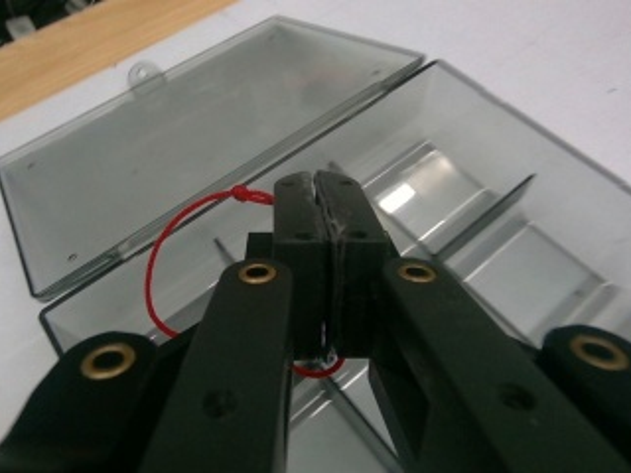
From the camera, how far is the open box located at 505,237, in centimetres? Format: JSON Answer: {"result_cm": 19.2}
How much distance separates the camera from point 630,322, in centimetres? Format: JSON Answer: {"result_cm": 17.7}
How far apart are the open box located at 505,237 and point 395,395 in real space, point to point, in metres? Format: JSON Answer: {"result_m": 0.135}
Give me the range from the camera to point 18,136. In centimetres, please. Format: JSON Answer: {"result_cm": 22.4}
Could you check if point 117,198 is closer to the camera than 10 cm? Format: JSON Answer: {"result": false}
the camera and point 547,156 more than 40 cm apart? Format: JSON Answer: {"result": false}
